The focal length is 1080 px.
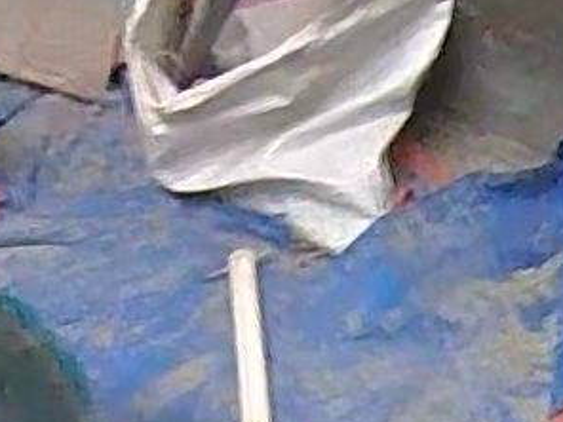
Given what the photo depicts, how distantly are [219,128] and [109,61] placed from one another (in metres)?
0.270

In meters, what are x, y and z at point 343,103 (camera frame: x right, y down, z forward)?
(0.058, -0.100, 1.006)

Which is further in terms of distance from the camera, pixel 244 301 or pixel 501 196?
pixel 501 196

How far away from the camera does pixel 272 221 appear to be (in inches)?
42.26

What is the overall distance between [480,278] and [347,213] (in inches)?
5.65

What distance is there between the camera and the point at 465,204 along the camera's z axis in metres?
1.108

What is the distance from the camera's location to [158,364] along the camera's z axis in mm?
963

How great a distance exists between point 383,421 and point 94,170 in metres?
0.407

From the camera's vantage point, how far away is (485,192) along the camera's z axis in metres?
1.124

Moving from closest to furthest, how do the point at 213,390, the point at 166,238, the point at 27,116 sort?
the point at 213,390 < the point at 166,238 < the point at 27,116

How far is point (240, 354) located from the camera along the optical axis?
38.34 inches

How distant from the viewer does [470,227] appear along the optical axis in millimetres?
1089

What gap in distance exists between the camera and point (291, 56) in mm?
914

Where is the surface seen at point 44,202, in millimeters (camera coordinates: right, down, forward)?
(-236, -9, 1086)

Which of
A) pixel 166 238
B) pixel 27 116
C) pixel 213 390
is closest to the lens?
pixel 213 390

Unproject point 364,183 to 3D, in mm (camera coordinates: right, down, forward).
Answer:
(78, -26, 1020)

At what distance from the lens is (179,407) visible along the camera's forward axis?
93.1 cm

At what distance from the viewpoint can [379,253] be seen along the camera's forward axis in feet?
3.312

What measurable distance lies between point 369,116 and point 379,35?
9.8 centimetres

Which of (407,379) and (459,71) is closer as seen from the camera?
(407,379)

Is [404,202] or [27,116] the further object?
[27,116]

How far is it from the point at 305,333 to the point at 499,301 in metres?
0.194

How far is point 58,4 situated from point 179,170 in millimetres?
322
